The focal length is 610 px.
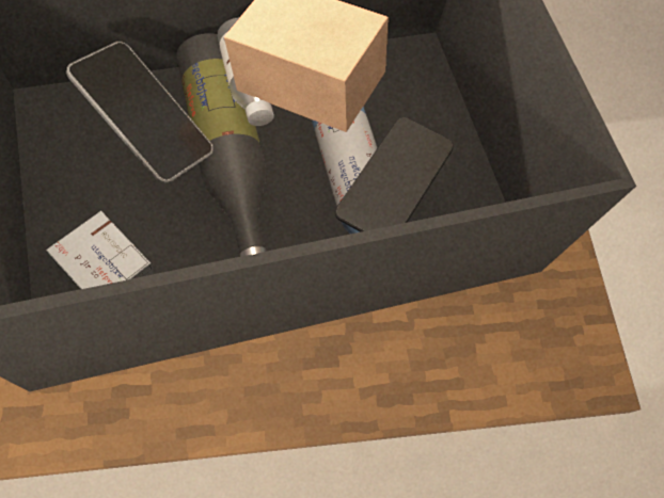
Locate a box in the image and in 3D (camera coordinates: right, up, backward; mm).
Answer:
(99, 254), at (-255, -6, -681)

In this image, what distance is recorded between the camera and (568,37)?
209.9 cm

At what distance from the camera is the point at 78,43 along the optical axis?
0.746 m

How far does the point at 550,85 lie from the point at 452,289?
252mm

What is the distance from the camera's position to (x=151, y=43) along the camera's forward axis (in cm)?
77.5

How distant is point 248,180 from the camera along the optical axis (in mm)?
695

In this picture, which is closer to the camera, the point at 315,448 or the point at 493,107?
the point at 493,107

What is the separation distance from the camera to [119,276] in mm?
673

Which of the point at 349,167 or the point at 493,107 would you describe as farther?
the point at 493,107

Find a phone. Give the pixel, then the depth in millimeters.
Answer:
(140, 111), 668 millimeters

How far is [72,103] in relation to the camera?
2.586ft

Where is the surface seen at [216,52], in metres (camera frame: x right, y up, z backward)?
(-0.141, 0.239, -0.749)

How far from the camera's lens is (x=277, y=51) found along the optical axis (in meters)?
0.601

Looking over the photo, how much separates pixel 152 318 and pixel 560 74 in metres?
0.466

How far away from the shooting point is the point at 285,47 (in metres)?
0.604

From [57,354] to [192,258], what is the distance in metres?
0.198

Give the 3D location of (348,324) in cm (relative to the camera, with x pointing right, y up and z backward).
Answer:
(1.9, -8.8, -70.8)

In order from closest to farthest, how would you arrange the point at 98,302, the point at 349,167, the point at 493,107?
the point at 98,302 → the point at 349,167 → the point at 493,107

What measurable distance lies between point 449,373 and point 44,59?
0.616 metres
